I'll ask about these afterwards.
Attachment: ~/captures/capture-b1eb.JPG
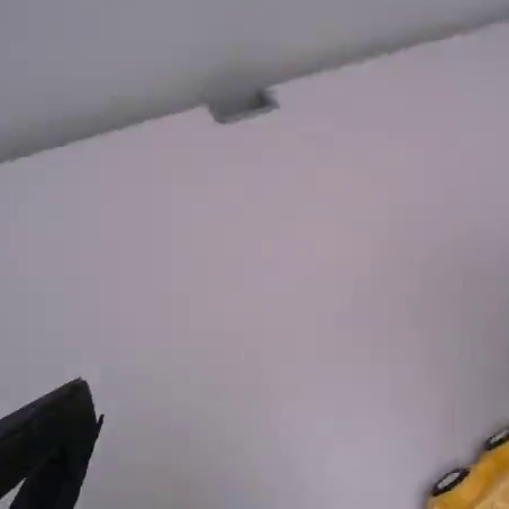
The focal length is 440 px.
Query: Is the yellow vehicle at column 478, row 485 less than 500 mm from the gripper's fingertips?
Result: Yep
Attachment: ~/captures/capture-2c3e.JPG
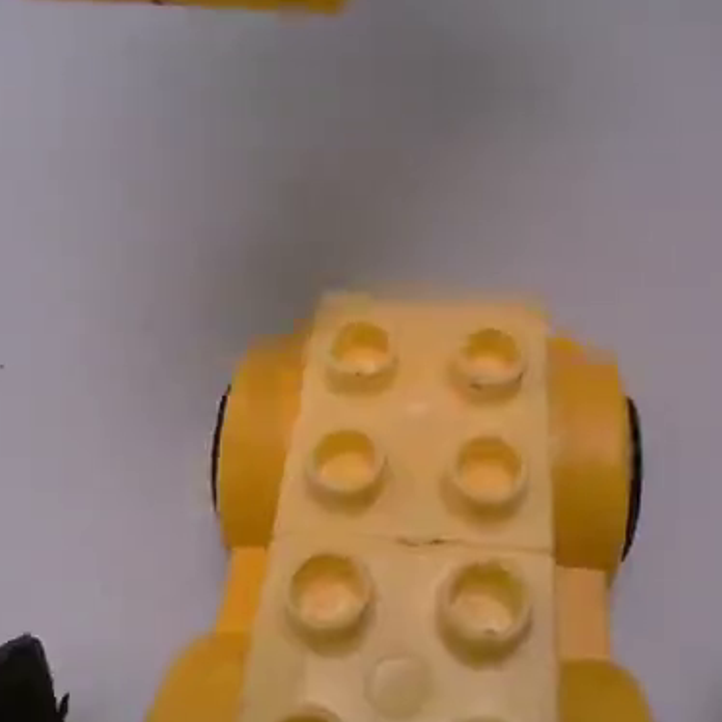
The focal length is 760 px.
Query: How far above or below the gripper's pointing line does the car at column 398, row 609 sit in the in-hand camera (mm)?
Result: Up 18 mm
